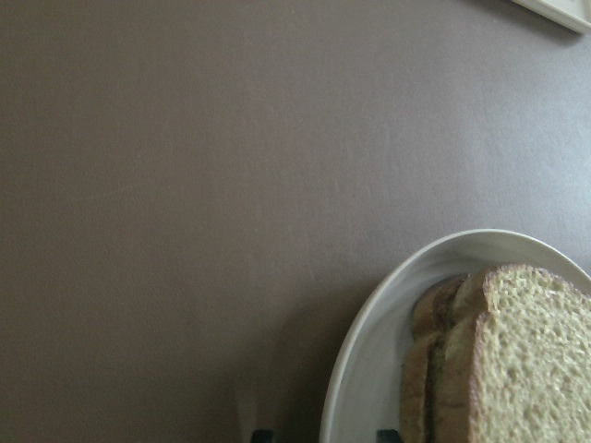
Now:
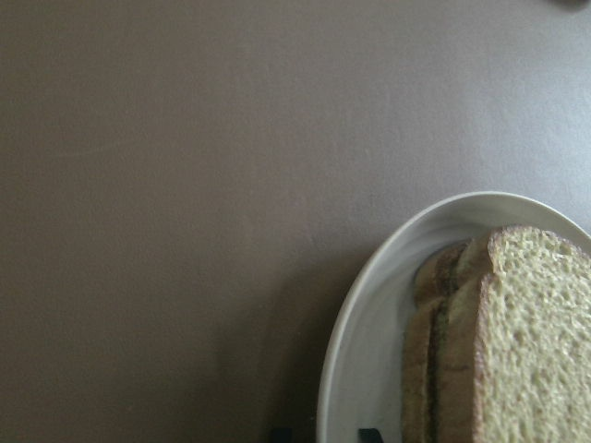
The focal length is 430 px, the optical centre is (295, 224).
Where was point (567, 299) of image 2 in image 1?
[559, 335]
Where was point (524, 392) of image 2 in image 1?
[516, 428]
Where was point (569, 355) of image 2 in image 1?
[560, 391]
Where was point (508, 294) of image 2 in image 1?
[502, 332]
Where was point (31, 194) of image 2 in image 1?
[49, 237]
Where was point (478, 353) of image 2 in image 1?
[473, 391]
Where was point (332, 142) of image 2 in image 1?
[334, 180]
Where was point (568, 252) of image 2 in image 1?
[560, 288]
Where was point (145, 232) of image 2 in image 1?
[156, 271]
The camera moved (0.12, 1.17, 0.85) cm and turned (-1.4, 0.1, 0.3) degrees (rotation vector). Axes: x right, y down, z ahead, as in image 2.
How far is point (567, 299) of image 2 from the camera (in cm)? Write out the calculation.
Match in image 1: (559, 335)
Lens distortion: small
Without the rotation = (559, 335) rotated by (1.4, -0.1, -0.3) degrees = (557, 322)
Parallax in y = 322 - 299 = 23 px
Pixels from centre = 322 - 224 = 98 px
Depth = (focal length × move down - pixels from centre × move ahead) / parallax = (430 × 1.17 - 98 × 0.85) / 23 = (503.1 - 83.3) / 23 = 419.8 / 23 = 18.3 cm
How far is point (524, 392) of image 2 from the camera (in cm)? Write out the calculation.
Match in image 1: (516, 428)
Lens distortion: small
Without the rotation = (516, 428) rotated by (1.4, -0.1, -0.3) degrees = (514, 414)
Parallax in y = 414 - 392 = 22 px
Pixels from centre = 414 - 224 = 190 px
Depth = (focal length × move down - pixels from centre × move ahead) / parallax = (430 × 1.17 - 190 × 0.85) / 22 = (503.1 - 161.5) / 22 = 341.6 / 22 = 15.5 cm
